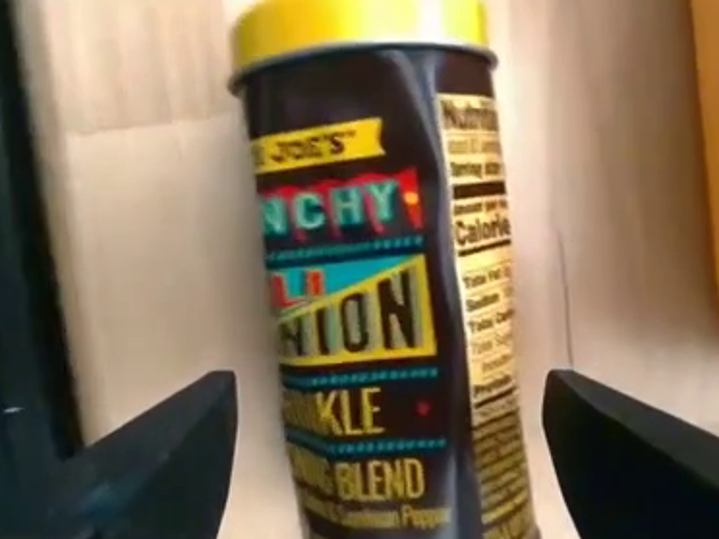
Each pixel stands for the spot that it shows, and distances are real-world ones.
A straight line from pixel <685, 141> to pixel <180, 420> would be 128 mm long.
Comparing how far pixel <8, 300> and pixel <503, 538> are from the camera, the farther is pixel <8, 300>.
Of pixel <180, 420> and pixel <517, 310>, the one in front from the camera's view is pixel <180, 420>.
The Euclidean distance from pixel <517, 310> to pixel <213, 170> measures 79 mm.
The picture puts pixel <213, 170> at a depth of 151 mm.
